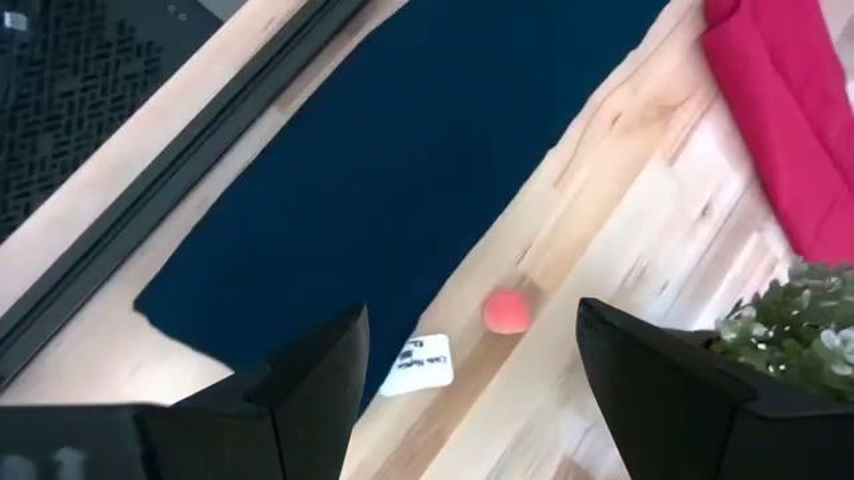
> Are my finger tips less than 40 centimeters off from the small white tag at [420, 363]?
yes
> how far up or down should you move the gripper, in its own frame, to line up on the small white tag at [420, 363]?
down by 11.7 centimeters
